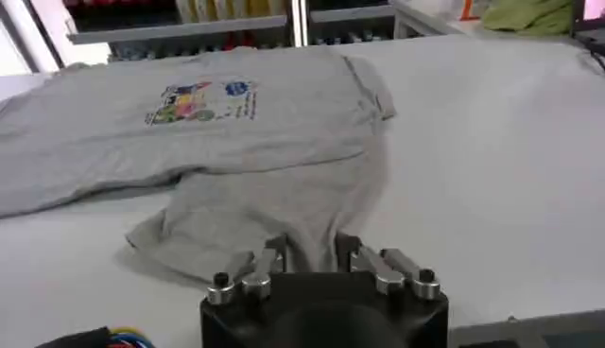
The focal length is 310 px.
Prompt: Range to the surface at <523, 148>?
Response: 33.8 centimetres

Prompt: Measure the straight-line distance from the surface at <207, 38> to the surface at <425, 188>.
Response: 130.4 centimetres

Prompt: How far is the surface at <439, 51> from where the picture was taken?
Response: 56.7 centimetres

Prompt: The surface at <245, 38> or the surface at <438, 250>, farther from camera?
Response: the surface at <245, 38>

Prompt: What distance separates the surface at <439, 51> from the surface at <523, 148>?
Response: 30.4 centimetres

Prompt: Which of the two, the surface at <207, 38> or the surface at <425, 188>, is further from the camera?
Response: the surface at <207, 38>

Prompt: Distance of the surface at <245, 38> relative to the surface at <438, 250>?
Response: 131.3 centimetres

